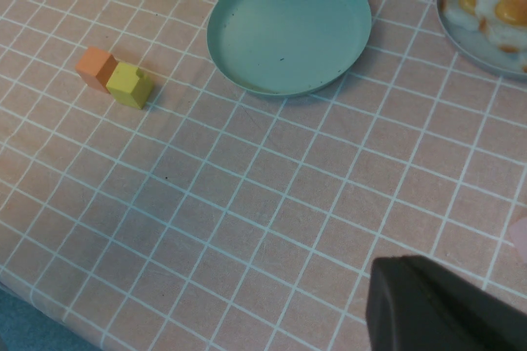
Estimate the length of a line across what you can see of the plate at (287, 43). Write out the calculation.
Real span ≈ 17.5 cm
Opposite edges: (208, 48), (363, 48)
Apparent span = 363 − 208 = 155 px
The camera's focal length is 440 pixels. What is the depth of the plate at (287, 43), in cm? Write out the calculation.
Depth = focal length × real span / apparent span = 440 × 17.5 / 155 = 49.7 cm
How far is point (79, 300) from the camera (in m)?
0.451
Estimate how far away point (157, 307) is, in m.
0.432
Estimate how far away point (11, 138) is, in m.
0.545
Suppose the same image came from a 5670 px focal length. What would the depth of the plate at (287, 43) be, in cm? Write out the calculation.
Depth = focal length × real span / apparent span = 5670 × 17.5 / 155 = 640.2 cm
